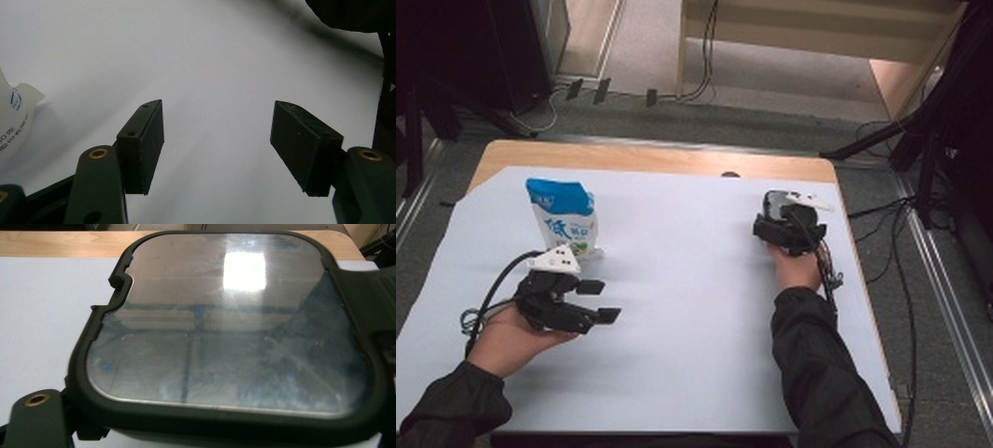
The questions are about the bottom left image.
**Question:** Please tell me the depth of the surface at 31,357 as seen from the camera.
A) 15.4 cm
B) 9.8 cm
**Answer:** A

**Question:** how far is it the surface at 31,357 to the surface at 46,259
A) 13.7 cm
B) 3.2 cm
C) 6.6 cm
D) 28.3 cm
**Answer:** A

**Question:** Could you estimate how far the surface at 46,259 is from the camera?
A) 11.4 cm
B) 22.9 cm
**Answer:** B

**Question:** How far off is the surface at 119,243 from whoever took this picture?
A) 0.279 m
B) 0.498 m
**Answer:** A

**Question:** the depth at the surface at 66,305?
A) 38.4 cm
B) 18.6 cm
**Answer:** B

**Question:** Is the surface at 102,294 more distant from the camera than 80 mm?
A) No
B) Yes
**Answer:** B

